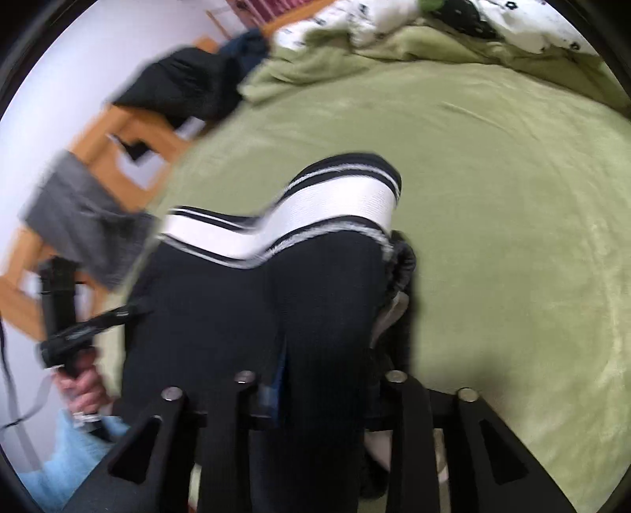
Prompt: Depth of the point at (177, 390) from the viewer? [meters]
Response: 0.066m

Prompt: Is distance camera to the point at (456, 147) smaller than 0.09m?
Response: no

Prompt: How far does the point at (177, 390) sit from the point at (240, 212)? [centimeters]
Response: 31.1cm

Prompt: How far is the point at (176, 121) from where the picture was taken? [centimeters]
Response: 66.5cm

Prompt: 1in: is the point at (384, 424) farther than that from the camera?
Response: yes

